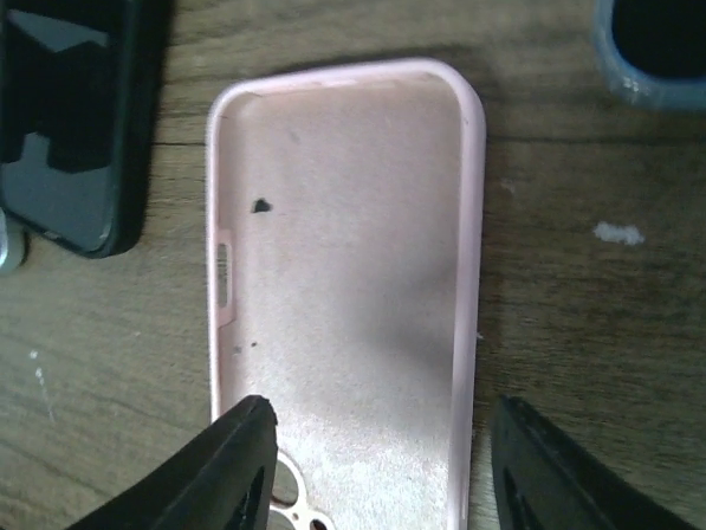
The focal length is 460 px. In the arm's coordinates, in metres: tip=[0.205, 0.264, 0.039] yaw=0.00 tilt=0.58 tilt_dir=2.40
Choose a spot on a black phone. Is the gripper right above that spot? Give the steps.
Black phone: at (71, 117)
Going straight down, the gripper lands at: (429, 386)
Offset right in the image ≈ -0.124 m
Offset up in the image ≈ 0.079 m
Image right, in the arm's axes = (cos(yaw), sin(yaw)) = (cos(0.00), sin(0.00)) = (1.000, 0.000)
Image up, in the arm's axes = (-sin(yaw), cos(yaw)) = (0.000, 1.000)
Move = offset right × image right + offset up × image up = -0.124 × (1.000, 0.000) + 0.079 × (0.000, 1.000) = (-0.124, 0.079) m
Target = tip + move = (0.205, 0.264) + (-0.124, 0.079) = (0.081, 0.343) m
Distance to move = √((-0.124)² + 0.079²) = 0.147 m
Lined up (within 0.02 m)? 0.147 ≥ 0.02, so no
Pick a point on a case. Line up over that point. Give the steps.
Case: at (343, 270)
Going straight down, the gripper lands at: (429, 386)
Offset right in the image ≈ -0.025 m
Offset up in the image ≈ 0.029 m
Image right, in the arm's axes = (cos(yaw), sin(yaw)) = (cos(0.00), sin(0.00)) = (1.000, 0.000)
Image up, in the arm's axes = (-sin(yaw), cos(yaw)) = (0.000, 1.000)
Move = offset right × image right + offset up × image up = -0.025 × (1.000, 0.000) + 0.029 × (0.000, 1.000) = (-0.025, 0.029) m
Target = tip + move = (0.205, 0.264) + (-0.025, 0.029) = (0.180, 0.293) m
Distance to move = √((-0.025)² + 0.029²) = 0.038 m
Lined up before moving (within 0.02 m)? 0.038 ≥ 0.02, so no
